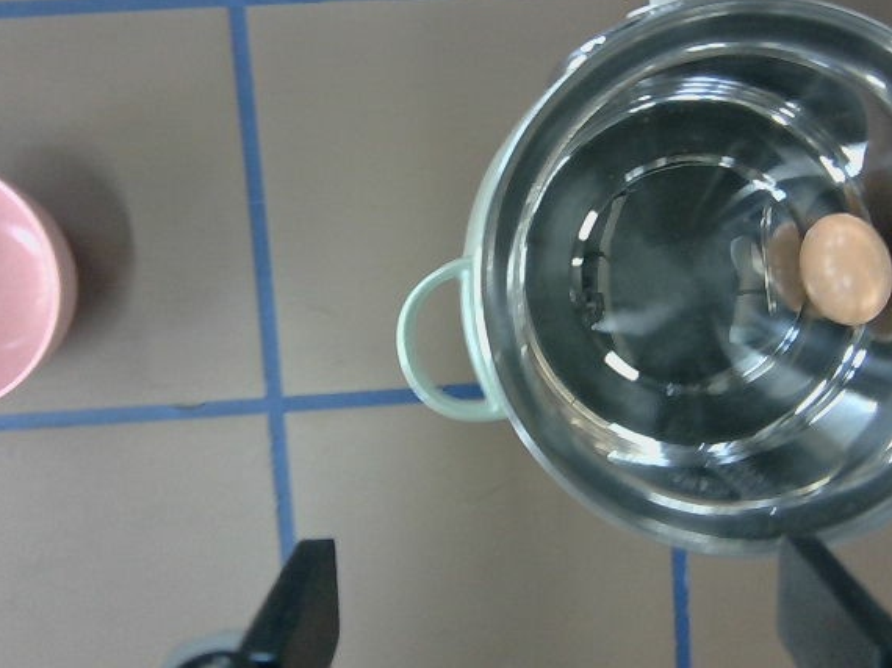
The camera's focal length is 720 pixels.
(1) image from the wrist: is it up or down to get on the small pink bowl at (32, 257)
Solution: up
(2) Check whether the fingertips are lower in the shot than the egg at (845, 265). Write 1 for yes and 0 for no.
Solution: 1
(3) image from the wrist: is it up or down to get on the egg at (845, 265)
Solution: up
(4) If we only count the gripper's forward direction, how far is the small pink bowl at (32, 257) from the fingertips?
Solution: 10.2 in
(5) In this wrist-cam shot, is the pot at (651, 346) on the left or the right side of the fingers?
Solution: right
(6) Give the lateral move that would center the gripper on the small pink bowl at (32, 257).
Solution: 10.9 in left
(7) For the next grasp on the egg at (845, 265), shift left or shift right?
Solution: right
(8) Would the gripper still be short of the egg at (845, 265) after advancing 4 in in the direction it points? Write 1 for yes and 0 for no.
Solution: 1
